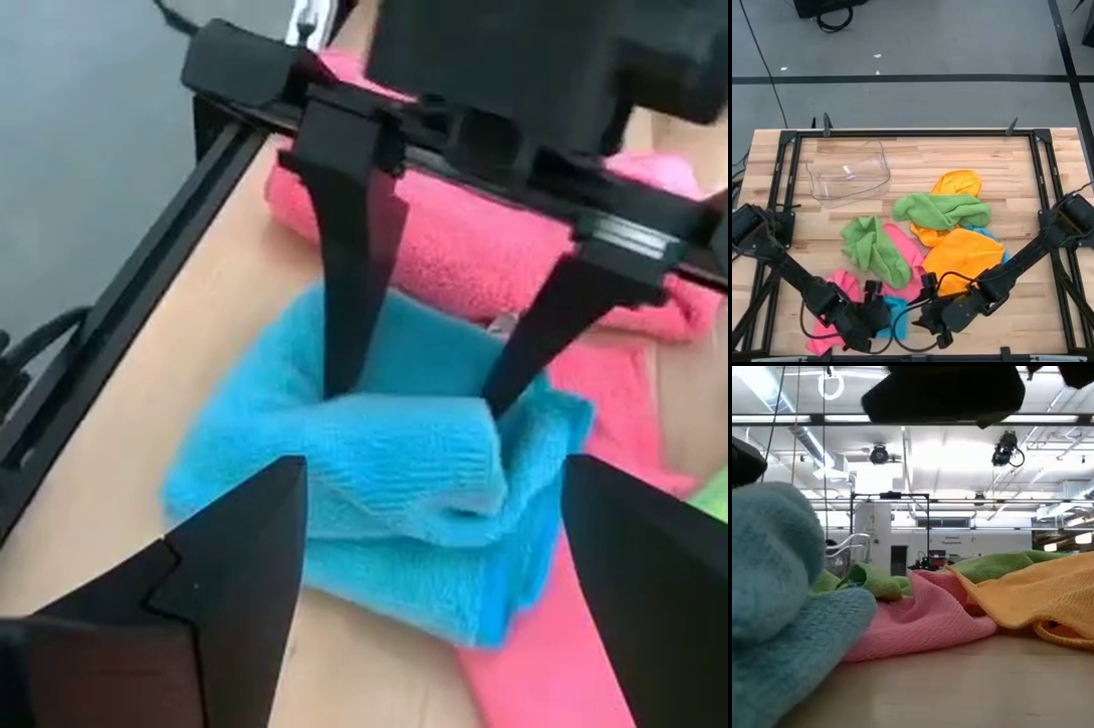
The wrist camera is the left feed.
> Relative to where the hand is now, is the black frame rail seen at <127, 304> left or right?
left
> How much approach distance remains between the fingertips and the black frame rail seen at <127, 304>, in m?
0.142
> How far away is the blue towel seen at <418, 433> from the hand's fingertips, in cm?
5.5
